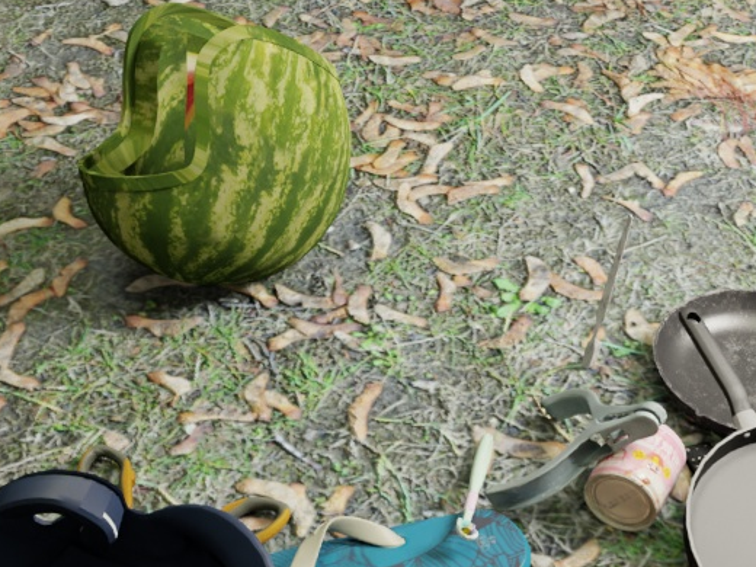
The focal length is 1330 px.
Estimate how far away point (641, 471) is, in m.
1.10
